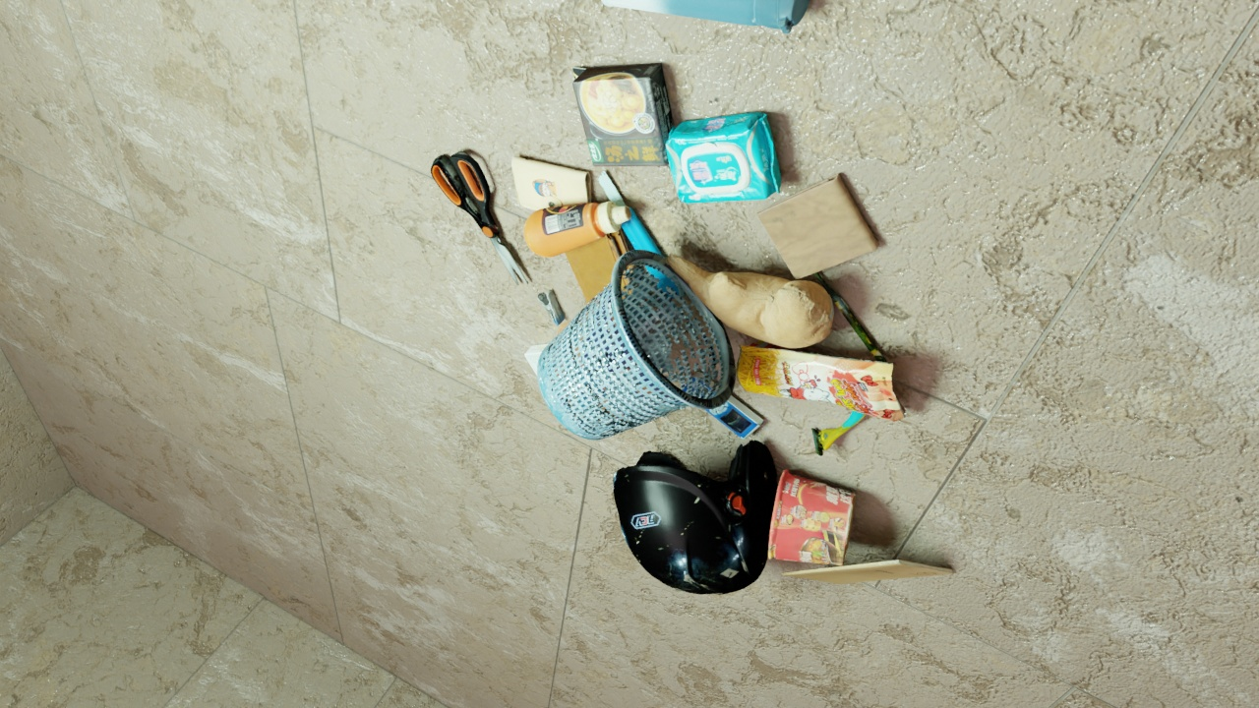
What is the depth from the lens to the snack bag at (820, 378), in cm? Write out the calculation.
Edge pixels: (737, 361), (895, 392)
True size parallel to the image plane ≈ 20.8 cm
Size in pixels = √((895 − 737)² + (392 − 361)²) = 161 px
Focal length ≈ 900 px
Distance from the camera = focal length × true size ÷ size in pixels = 900 × 20.8 ÷ 161 = 116.3 cm
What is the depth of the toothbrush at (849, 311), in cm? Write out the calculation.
Edge pixels: (817, 272), (883, 361)
True size parallel to the image plane ≈ 13.9 cm
Size in pixels = √((883 − 817)² + (361 − 272)²) = 111 px
Distance from the camera = focal length × true size ÷ size in pixels = 900 × 13.9 ÷ 111 = 112.7 cm
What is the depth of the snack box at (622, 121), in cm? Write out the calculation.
Edge pixels: (622, 64), (622, 166)
True size parallel to the image plane ≈ 12.3 cm
Size in pixels = 166 − 64 = 102 px
Distance from the camera = focal length × true size ÷ size in pixels = 900 × 12.3 ÷ 102 = 108.5 cm
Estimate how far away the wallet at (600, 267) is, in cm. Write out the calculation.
Edge pixels: (573, 272), (632, 247)
True size parallel to the image plane ≈ 9.0 cm
Size in pixels = √((632 − 573)² + (272 − 247)²) = 64 px
Distance from the camera = focal length × true size ÷ size in pixels = 900 × 9.0 ÷ 64 = 126.6 cm
